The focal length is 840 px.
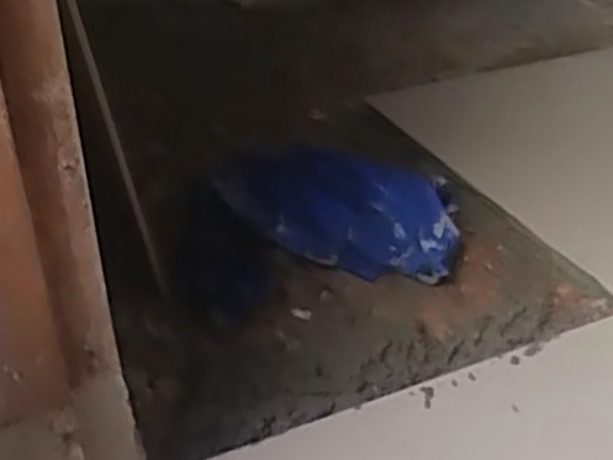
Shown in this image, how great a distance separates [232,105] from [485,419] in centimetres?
76.9

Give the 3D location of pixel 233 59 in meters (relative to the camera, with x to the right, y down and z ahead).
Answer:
(-0.117, -0.274, 1.351)

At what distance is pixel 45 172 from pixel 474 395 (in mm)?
422

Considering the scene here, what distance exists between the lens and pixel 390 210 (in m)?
0.939

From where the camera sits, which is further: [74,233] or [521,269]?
[521,269]

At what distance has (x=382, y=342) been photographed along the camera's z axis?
2.737ft

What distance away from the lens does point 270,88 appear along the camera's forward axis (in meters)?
1.344

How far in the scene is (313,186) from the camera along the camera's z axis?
3.088ft

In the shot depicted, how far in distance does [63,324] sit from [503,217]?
605 millimetres

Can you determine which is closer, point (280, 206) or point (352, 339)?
point (352, 339)

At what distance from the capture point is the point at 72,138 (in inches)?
19.80

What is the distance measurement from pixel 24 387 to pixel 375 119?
814 mm

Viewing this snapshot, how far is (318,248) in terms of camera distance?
93.2 cm

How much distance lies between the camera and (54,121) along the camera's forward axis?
0.492 metres

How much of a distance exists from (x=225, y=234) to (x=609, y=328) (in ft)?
1.420

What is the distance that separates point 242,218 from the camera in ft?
3.105

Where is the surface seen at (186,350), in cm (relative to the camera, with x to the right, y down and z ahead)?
(-11.9, 12.1, 84.7)

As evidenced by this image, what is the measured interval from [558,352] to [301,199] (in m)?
0.326

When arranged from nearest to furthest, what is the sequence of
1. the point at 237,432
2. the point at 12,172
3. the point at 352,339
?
the point at 12,172
the point at 237,432
the point at 352,339

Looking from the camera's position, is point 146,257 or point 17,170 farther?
point 146,257

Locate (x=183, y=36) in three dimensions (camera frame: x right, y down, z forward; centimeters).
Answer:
(-19.8, -31.2, 135.3)

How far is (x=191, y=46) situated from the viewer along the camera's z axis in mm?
1354

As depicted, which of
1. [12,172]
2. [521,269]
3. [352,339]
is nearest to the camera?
[12,172]
